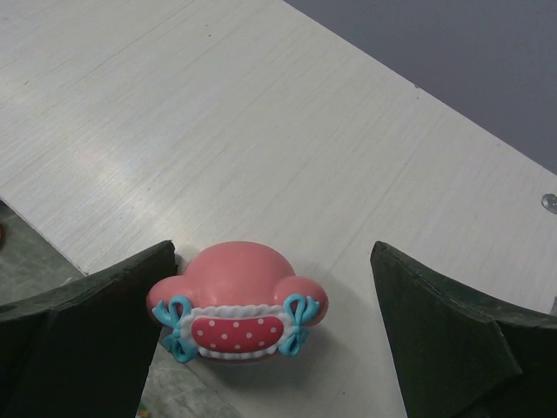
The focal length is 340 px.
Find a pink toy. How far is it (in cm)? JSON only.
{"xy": [238, 305], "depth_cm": 9.7}
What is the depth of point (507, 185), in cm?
18.8
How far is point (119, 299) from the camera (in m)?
0.10
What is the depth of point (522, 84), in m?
0.23
